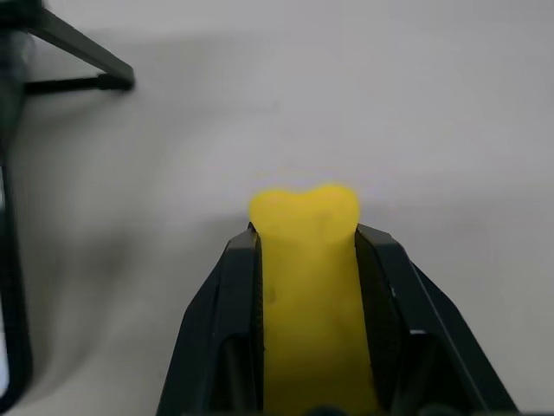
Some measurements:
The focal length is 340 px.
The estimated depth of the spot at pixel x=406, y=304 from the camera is 0.065 meters.
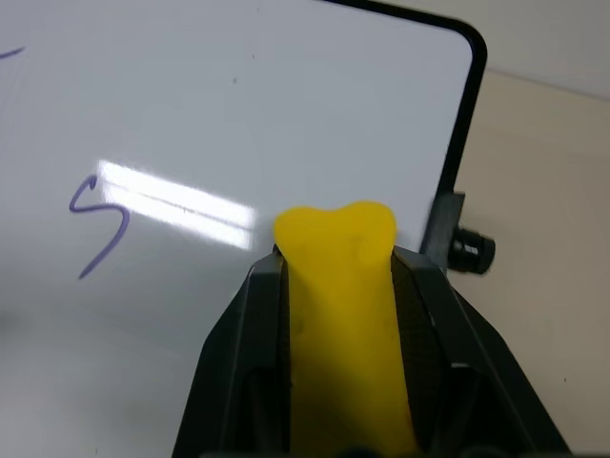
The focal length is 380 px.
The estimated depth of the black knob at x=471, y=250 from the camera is 0.113 meters.
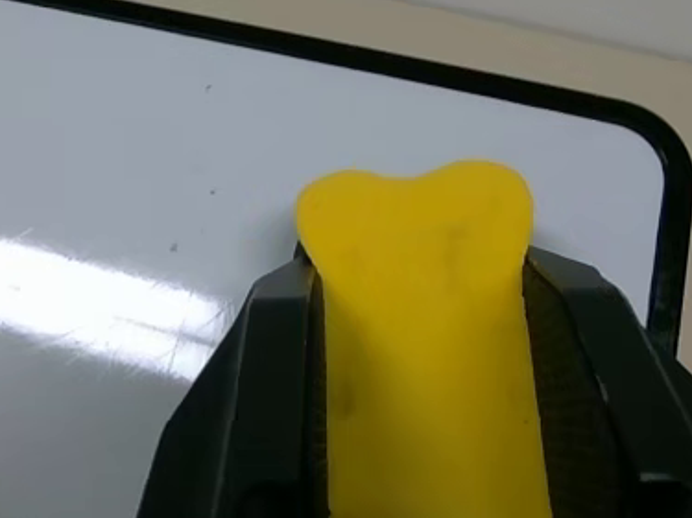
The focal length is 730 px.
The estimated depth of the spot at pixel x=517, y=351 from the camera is 0.095 meters.
